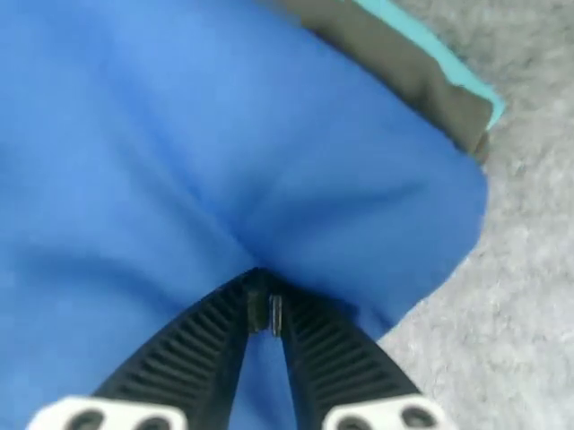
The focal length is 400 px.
What's the range from the camera to the spot at (313, 391)? (in millimeters) Reply in plain English.
=> 84 mm from the camera.
What depth would a depth sensor at the camera report for the spot at (554, 198)? (in millimeters) Reply in plain English.
=> Its depth is about 156 mm.
the camera and the spot at (174, 270) more than 280 mm apart?
=> no
What's the straight distance from the spot at (554, 198) over to the spot at (334, 394)? (in millimeters) Reply in plain English.
=> Close to 125 mm.
Kindly provide the distance between the spot at (174, 270) and the spot at (491, 218). (in millimeters) Reply in plain English.
=> The distance is about 122 mm.
what is distance of the spot at (536, 174) to the camera
(in millimeters) Reply in plain English.
=> Looks like 153 mm.
